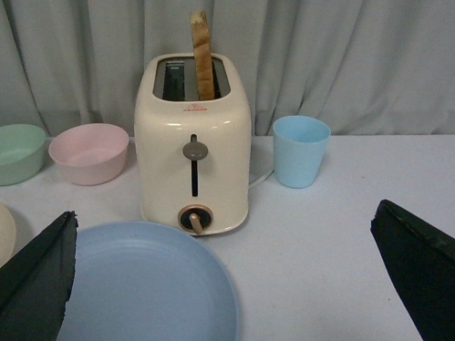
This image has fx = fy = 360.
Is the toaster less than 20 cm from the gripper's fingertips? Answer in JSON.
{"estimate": false}
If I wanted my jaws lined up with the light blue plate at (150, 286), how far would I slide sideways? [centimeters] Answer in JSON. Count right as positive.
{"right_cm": -4.0}
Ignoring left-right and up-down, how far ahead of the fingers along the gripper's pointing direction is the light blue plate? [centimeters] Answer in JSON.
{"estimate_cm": 17.0}
